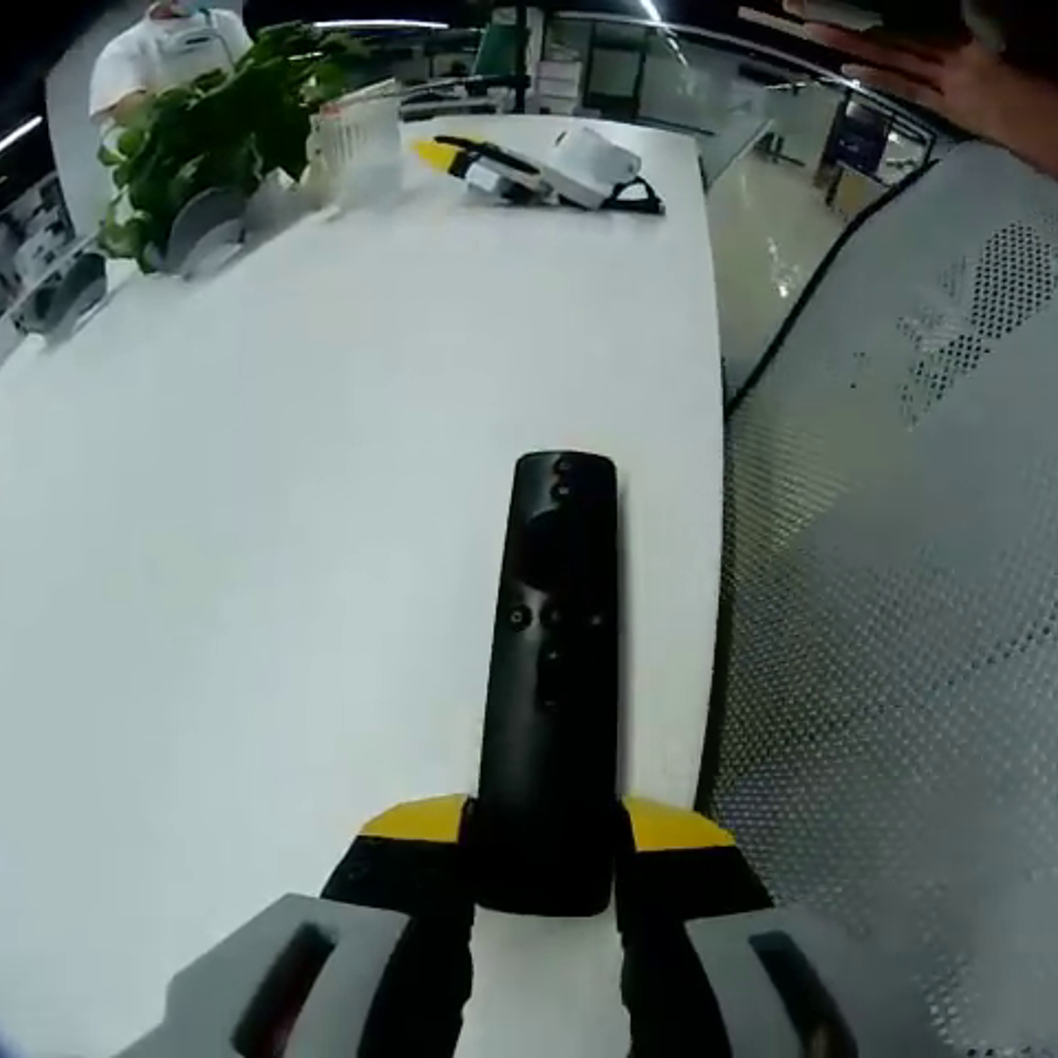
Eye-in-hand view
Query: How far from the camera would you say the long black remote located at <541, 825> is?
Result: 10 cm
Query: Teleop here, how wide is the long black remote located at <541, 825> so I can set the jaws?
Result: 3 cm
